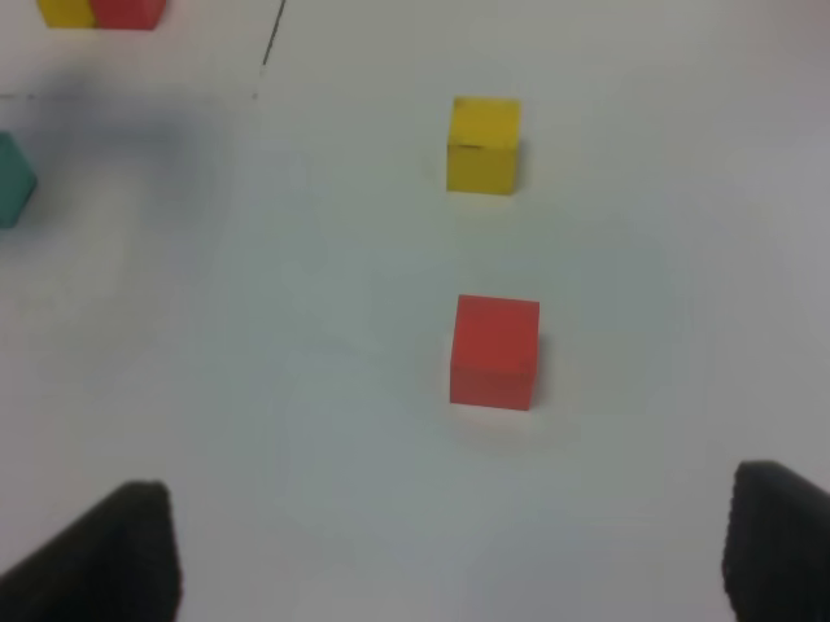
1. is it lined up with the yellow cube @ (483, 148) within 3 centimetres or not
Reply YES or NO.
NO.
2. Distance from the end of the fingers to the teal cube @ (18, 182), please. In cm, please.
44.5 centimetres.
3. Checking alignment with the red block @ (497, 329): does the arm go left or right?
Right.
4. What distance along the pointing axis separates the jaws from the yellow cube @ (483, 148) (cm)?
35.2 centimetres.
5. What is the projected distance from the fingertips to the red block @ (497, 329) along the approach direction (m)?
0.244 metres.
